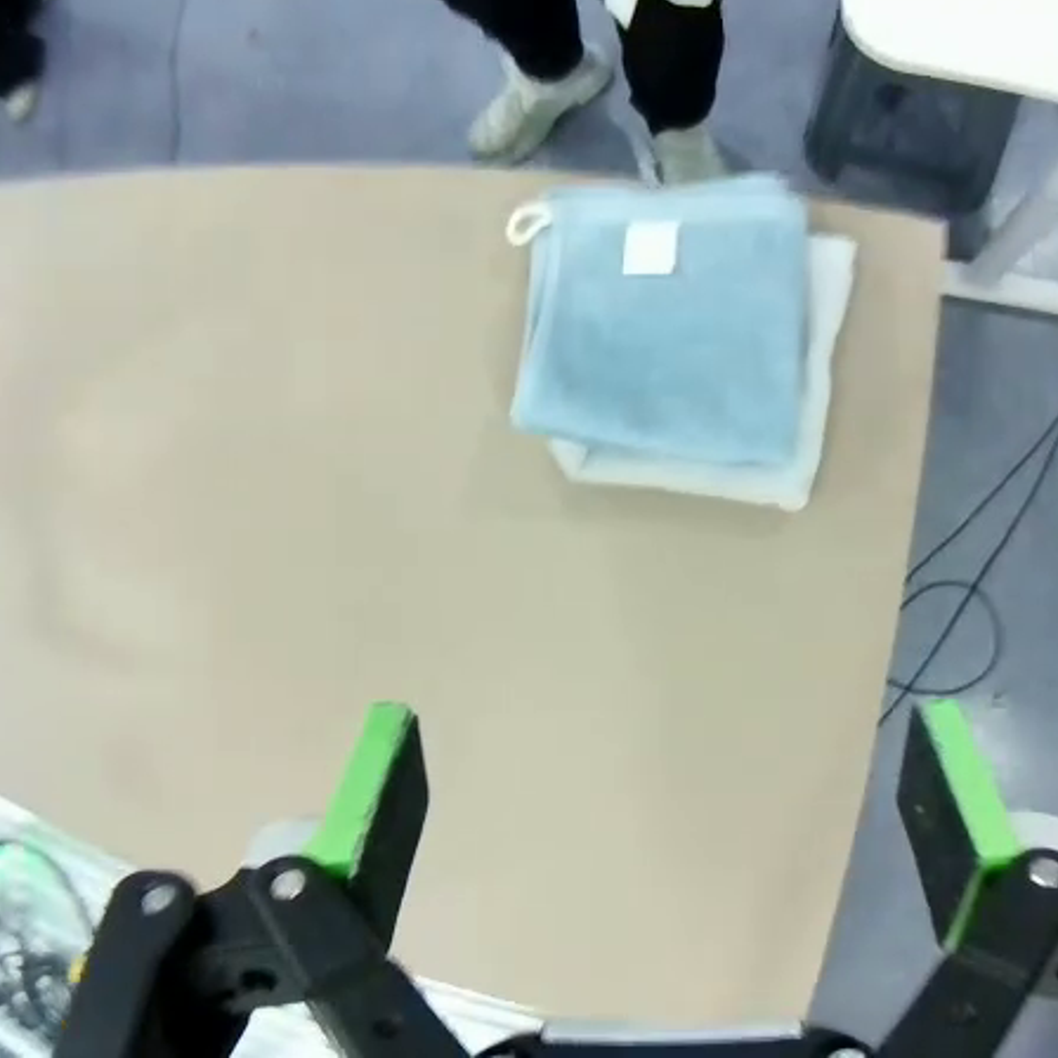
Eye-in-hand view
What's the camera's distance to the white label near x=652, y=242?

52.2 cm, roughly.

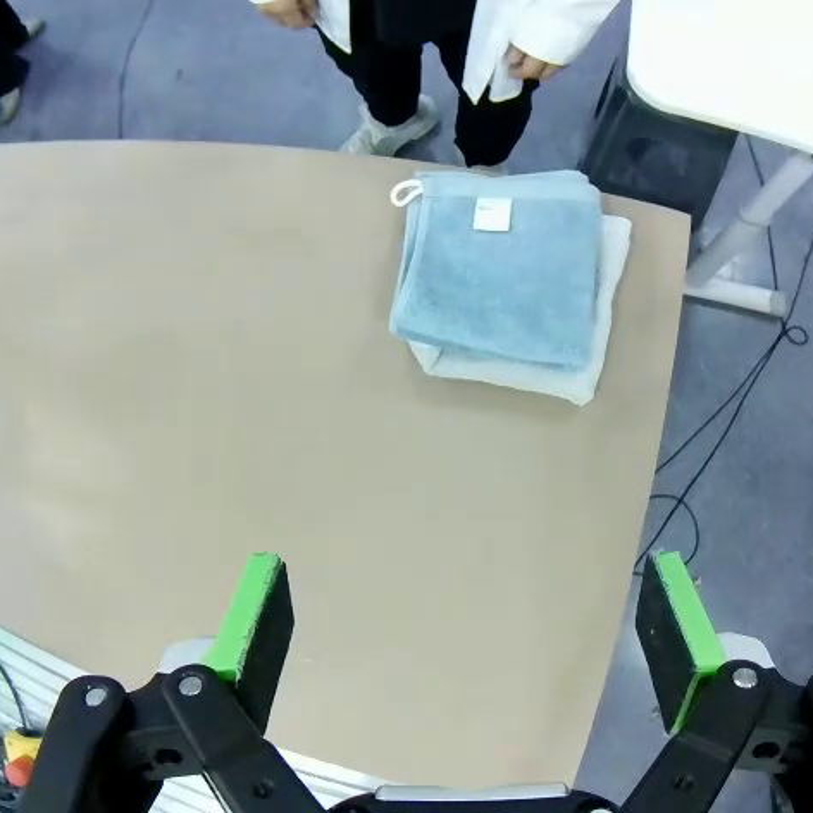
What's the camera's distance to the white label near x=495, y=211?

54.5 cm, roughly.

